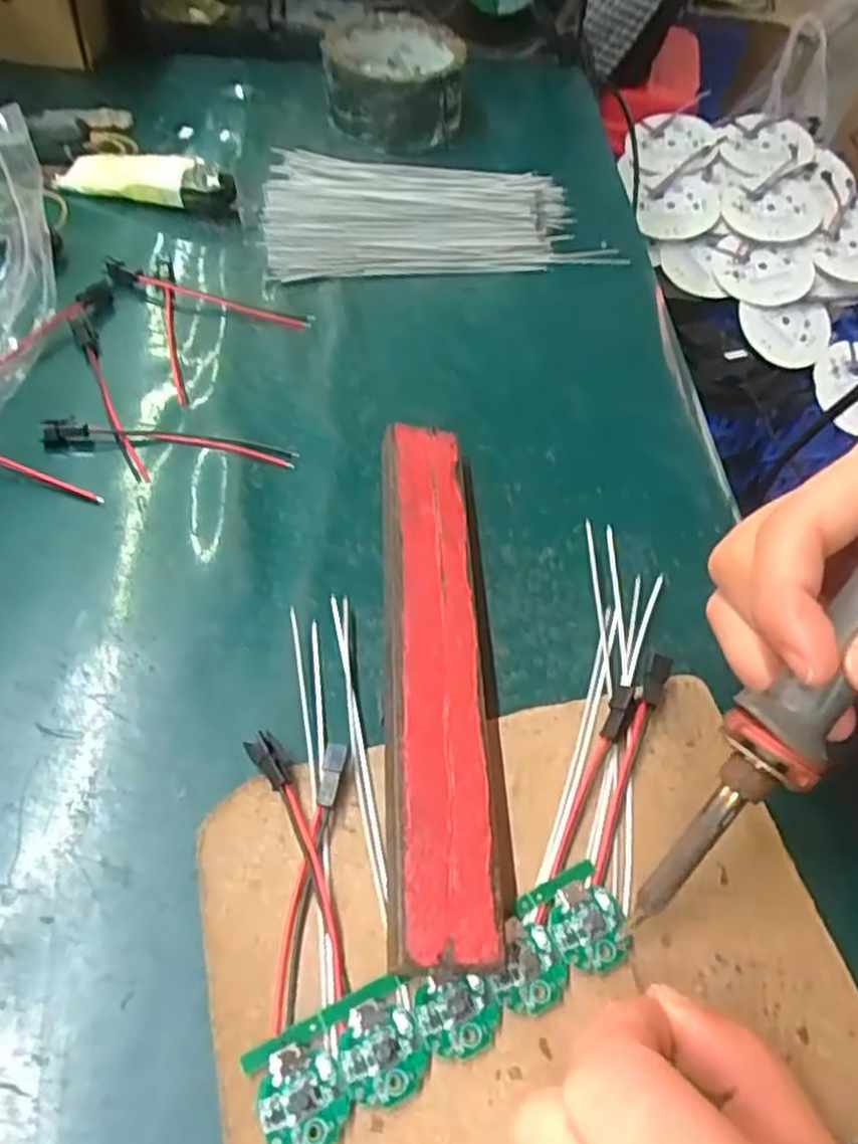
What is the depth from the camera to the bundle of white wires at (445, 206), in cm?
41.7
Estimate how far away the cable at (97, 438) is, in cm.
31.0
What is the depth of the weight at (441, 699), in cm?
25.4
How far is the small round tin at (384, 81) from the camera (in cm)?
46.8
